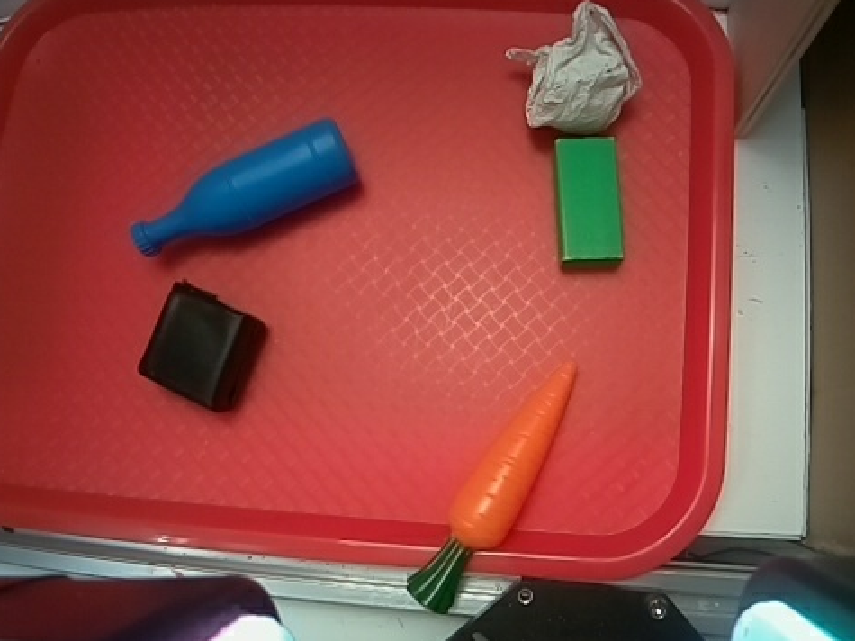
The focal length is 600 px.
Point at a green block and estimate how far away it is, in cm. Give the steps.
Position in the image: (591, 198)
Opposite edges: (584, 137), (592, 264)
Apparent size = √((592 - 584)² + (264 - 137)²) = 127 px
Physical size ≈ 6.4 cm
Depth = focal length × physical size / apparent size = 600 × 6.4 / 127 = 30.2 cm
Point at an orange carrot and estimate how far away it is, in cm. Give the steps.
Position in the image: (503, 474)
Opposite edges: (421, 605), (575, 375)
Apparent size = √((575 - 421)² + (605 - 375)²) = 277 px
Physical size ≈ 12.9 cm
Depth = focal length × physical size / apparent size = 600 × 12.9 / 277 = 27.9 cm
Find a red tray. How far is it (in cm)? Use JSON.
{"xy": [395, 481], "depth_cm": 29.3}
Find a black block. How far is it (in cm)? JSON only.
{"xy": [204, 343], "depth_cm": 27.5}
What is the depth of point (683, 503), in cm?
28.1
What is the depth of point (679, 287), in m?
0.296
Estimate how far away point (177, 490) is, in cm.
29.7
